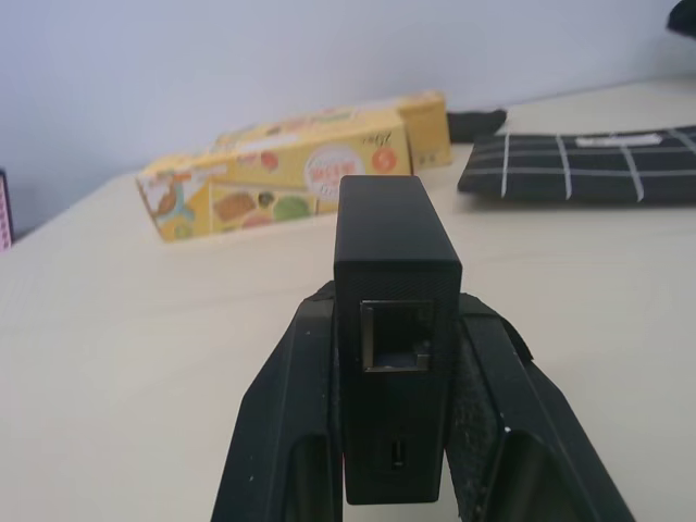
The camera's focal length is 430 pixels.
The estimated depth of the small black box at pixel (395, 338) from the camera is 7.0 cm.
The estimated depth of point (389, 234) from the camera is 7.8 cm.
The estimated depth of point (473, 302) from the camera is 8.2 cm.
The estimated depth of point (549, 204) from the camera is 29.2 cm.
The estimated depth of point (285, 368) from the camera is 6.5 cm.
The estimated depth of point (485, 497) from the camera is 6.1 cm.
